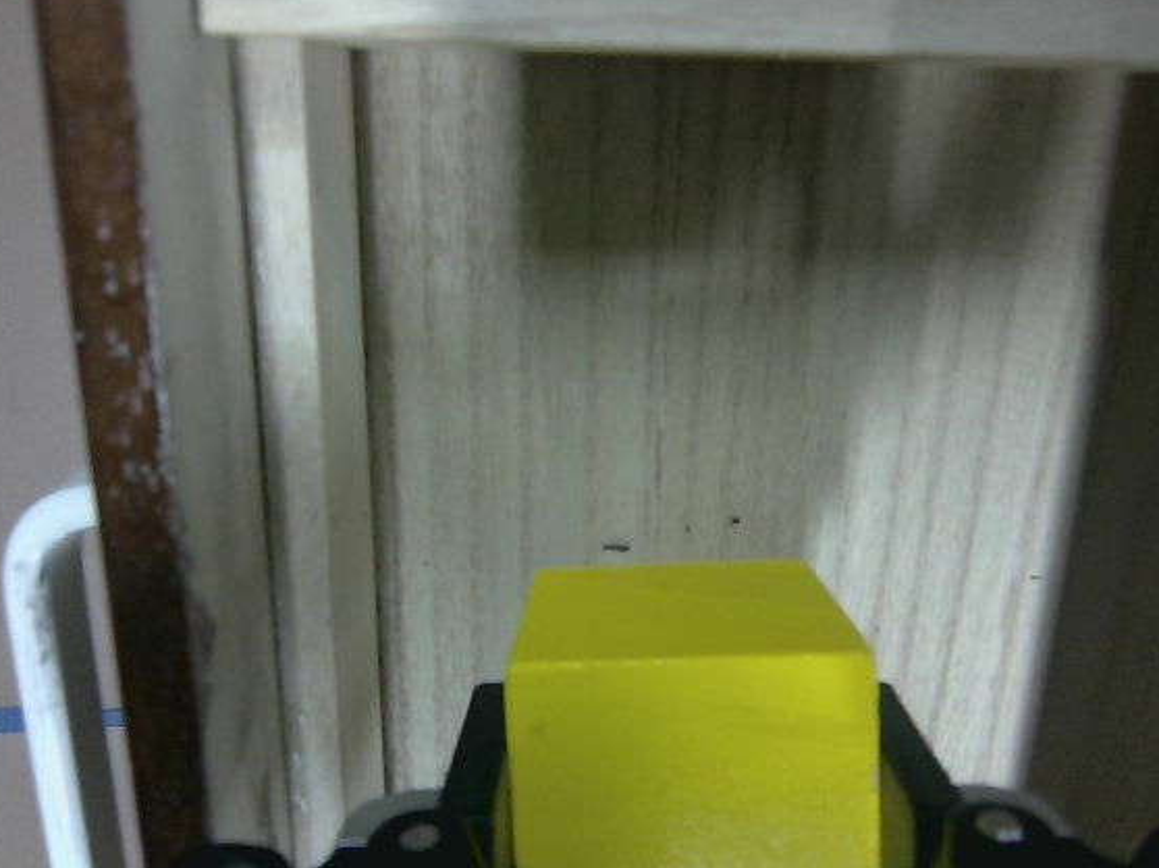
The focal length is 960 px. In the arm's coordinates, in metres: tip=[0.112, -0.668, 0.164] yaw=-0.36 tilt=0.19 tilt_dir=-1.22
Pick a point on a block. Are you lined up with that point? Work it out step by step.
Block: at (688, 719)
Where the gripper would land: (680, 735)
Gap right in the picture ≈ -0.003 m
Gap up in the picture ≈ 0.018 m
Picture right, in the arm's axes = (cos(yaw), sin(yaw)) = (cos(-0.36), sin(-0.36)) = (0.936, -0.352)
Picture up, in the arm's axes = (-sin(yaw), cos(yaw)) = (0.352, 0.936)
Move = gap right * picture right + gap up * picture up = -0.003 * (0.936, -0.352) + 0.018 * (0.352, 0.936) = (0.004, 0.018) m
Goal = tip + move = (0.112, -0.668) + (0.004, 0.018) = (0.116, -0.650) m
Length of the move = sqrt(0.004^2 + 0.018^2) = 0.018 m
Lined up (within 0.02 m)? 0.018 < 0.02, so yes
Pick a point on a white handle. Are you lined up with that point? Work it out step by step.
White handle: at (28, 675)
Where the gripper would land: (680, 735)
Gap right in the picture ≈ -0.106 m
Gap up in the picture ≈ 0.014 m
Picture right, in the arm's axes = (cos(yaw), sin(yaw)) = (cos(-0.36), sin(-0.36)) = (0.936, -0.352)
Picture up, in the arm's axes = (-sin(yaw), cos(yaw)) = (0.352, 0.936)
Move = gap right * picture right + gap up * picture up = -0.106 * (0.936, -0.352) + 0.014 * (0.352, 0.936) = (-0.094, 0.050) m
Goal = tip + move = (0.112, -0.668) + (-0.094, 0.050) = (0.018, -0.618) m
Length of the move = sqrt((-0.094)^2 + 0.050^2) = 0.106 m
Lined up (within 0.02 m)? 0.106 >= 0.02, so no
